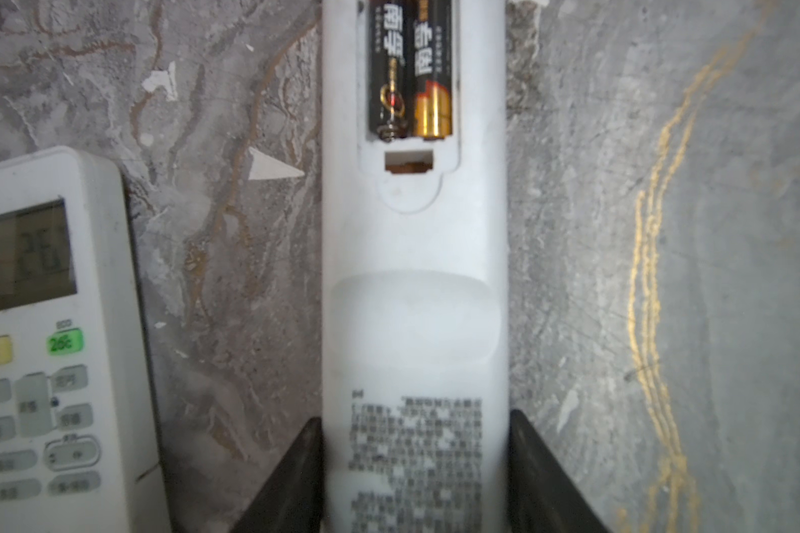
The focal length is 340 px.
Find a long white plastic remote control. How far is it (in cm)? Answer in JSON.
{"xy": [415, 194], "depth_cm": 8.2}
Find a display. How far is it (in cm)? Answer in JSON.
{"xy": [22, 267], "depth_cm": 10.2}
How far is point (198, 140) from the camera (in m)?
0.112
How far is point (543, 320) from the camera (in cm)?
9.6
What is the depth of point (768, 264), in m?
0.089
